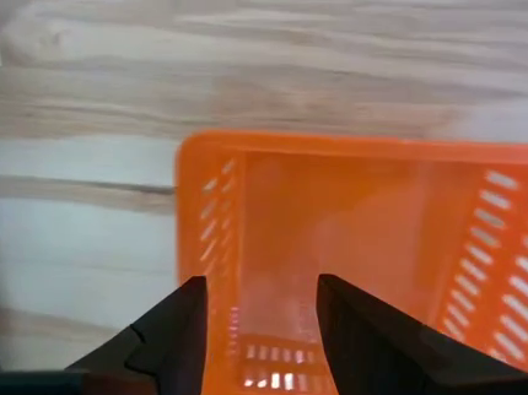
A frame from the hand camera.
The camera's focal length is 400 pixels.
- To grab the orange basket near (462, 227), do I steer left or right?
- right
- How far forward of the tool tip is the orange basket, along the tool axis? Use m.
- 0.05 m
